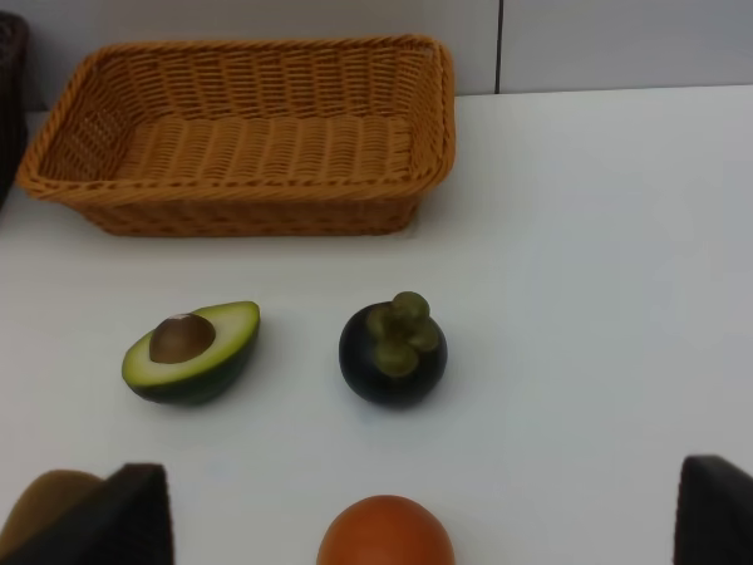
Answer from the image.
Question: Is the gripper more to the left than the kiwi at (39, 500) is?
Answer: no

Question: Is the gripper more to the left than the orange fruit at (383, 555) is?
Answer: no

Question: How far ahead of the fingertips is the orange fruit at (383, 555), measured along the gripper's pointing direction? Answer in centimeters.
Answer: 16.6

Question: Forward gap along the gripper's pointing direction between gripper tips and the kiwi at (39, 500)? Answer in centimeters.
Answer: 20.7

